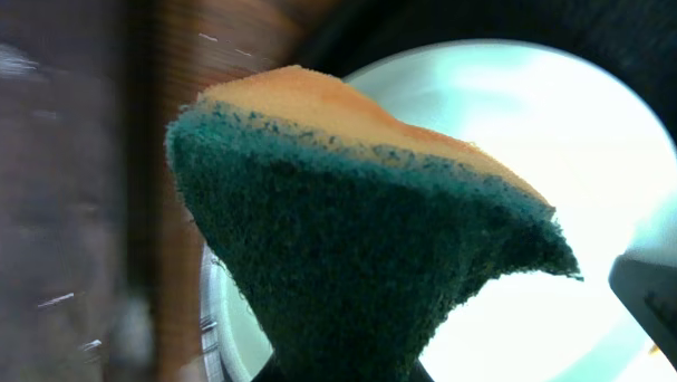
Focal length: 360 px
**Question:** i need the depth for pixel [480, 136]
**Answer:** 145 mm

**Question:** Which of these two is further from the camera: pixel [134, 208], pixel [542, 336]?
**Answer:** pixel [542, 336]

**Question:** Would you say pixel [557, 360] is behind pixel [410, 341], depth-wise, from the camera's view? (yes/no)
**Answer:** yes

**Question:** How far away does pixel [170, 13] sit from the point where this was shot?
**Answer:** 128 mm

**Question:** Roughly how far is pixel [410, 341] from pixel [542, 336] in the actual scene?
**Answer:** 146 mm

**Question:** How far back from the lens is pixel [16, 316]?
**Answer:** 156 mm

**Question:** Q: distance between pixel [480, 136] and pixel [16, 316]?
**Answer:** 211 mm

